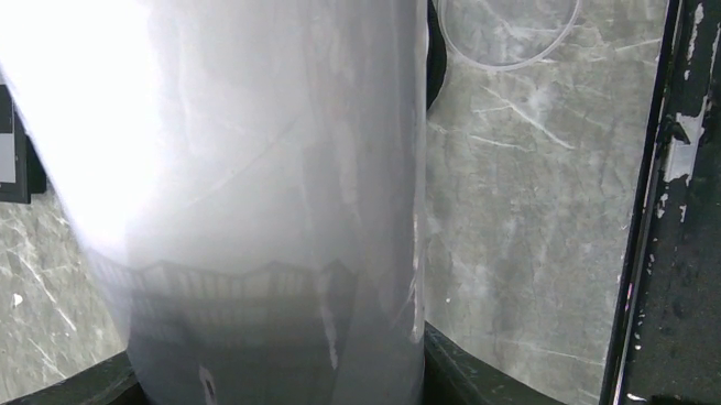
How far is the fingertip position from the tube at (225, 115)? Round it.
10 centimeters
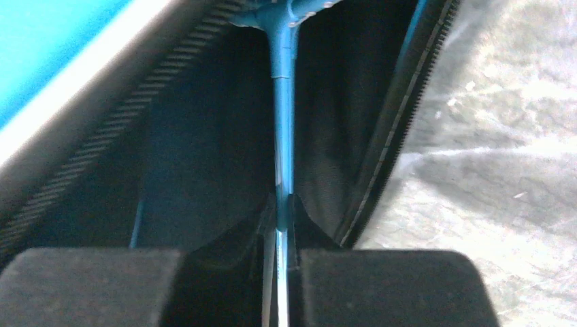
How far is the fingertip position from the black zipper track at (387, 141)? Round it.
7 centimeters
